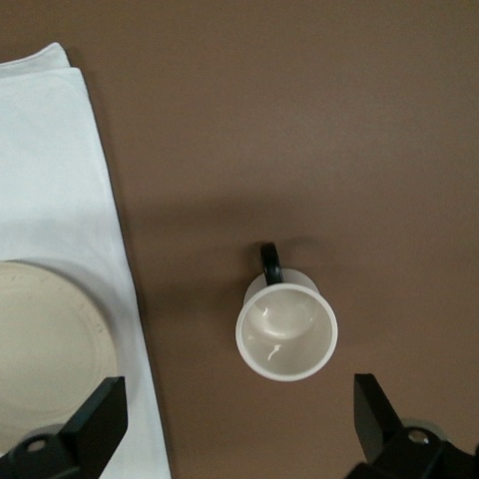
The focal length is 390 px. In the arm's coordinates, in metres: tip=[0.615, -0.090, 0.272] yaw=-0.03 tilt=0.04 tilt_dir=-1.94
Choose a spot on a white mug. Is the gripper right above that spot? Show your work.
White mug: at (286, 331)
Spot straight below the gripper: (256, 258)
Offset right in the picture: about 0.034 m
Offset up in the picture: about -0.085 m
Picture right, in the arm's axes = (cos(yaw), sin(yaw)) = (cos(-0.03), sin(-0.03)) = (1.000, -0.030)
Picture up, in the arm's axes = (-sin(yaw), cos(yaw)) = (0.030, 1.000)
Move = offset right * picture right + offset up * picture up = 0.034 * (1.000, -0.030) + (-0.085) * (0.030, 1.000) = (0.031, -0.086) m
Goal = tip + move = (0.615, -0.090) + (0.031, -0.086) = (0.646, -0.176) m
Distance to move = sqrt(0.031^2 + (-0.086)^2) = 0.091 m
Lined up (within 0.02 m)? 0.091 >= 0.02, so no
